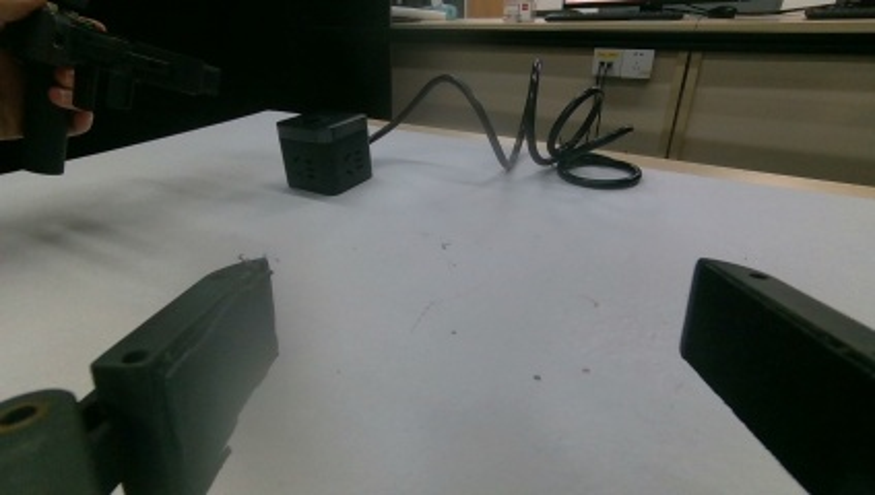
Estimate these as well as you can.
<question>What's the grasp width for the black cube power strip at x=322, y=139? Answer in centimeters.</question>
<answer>Approx. 7.1 centimeters.</answer>
